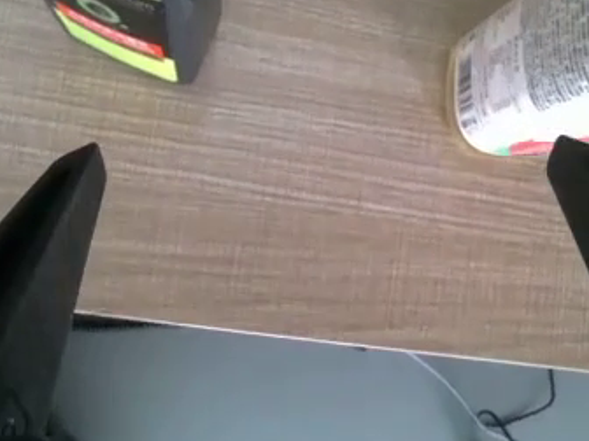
Prompt: The spot at pixel (365,406) — depth? Round it. Tell me briefly.
Response: The spot at pixel (365,406) is at a depth of 103 cm.

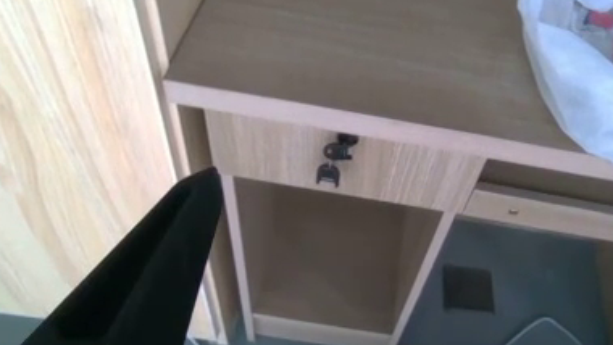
Prompt: The spot at pixel (417,179) — depth? Round it. Tell me briefly.
Response: The spot at pixel (417,179) is at a depth of 58 cm.

